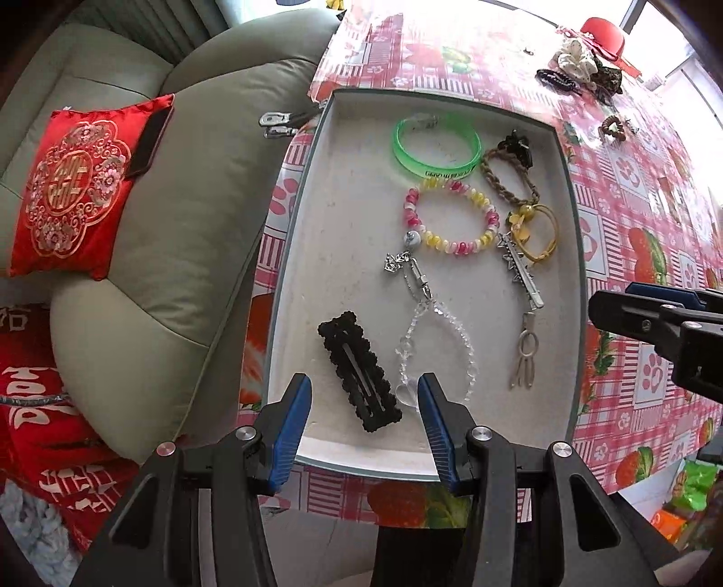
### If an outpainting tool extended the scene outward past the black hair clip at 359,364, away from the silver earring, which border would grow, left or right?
Left.

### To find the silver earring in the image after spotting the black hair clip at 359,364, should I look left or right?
Right.

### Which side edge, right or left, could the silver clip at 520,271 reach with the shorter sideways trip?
Right.

